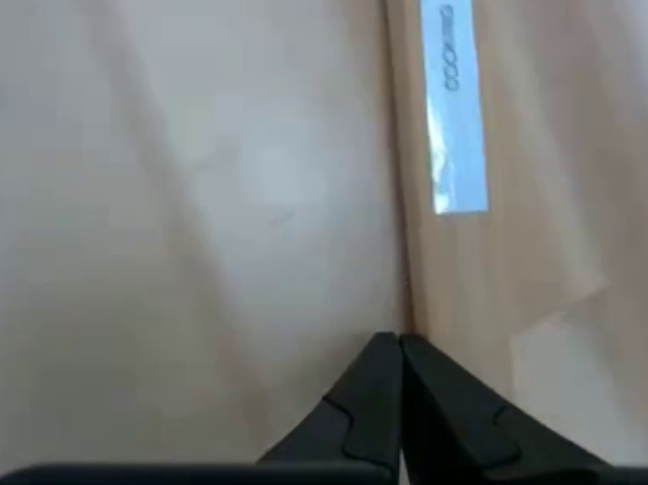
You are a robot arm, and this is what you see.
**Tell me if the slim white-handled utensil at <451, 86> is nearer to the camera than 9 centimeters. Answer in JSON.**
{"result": false}

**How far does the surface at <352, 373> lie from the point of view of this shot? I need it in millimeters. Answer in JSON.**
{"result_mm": 84}

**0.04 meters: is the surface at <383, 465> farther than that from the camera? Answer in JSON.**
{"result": true}

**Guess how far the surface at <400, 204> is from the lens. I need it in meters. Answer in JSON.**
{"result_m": 0.116}

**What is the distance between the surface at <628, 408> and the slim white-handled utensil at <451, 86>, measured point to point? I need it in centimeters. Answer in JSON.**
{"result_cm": 9.1}

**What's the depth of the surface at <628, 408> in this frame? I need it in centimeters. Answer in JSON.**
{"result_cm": 13.1}

